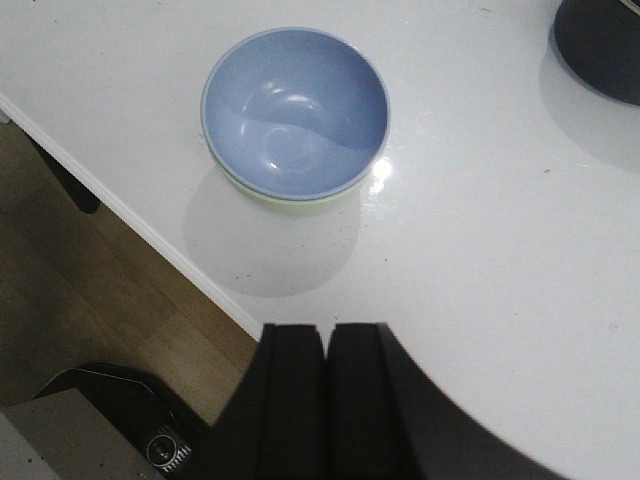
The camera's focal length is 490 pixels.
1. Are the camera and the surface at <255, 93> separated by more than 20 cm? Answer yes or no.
Yes
